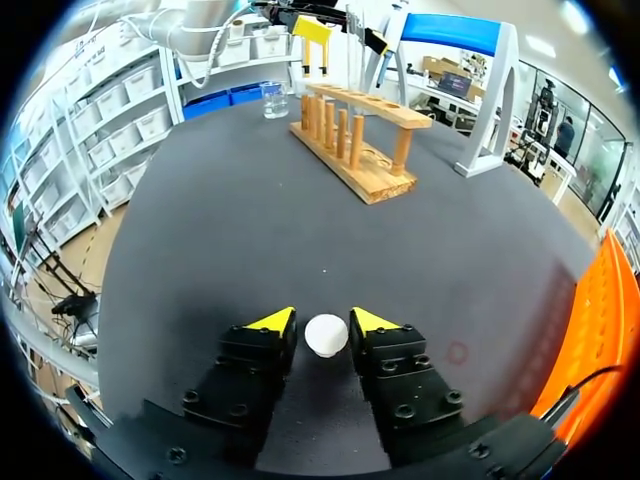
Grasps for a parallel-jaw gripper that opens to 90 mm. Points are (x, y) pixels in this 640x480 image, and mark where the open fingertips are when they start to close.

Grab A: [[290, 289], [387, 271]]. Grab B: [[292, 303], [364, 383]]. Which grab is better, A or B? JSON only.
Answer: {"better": "B", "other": "misses"}

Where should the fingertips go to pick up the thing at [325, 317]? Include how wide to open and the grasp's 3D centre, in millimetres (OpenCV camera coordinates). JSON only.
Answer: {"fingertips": [[289, 342], [363, 340]], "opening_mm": 43, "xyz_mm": [1, 63, 110]}

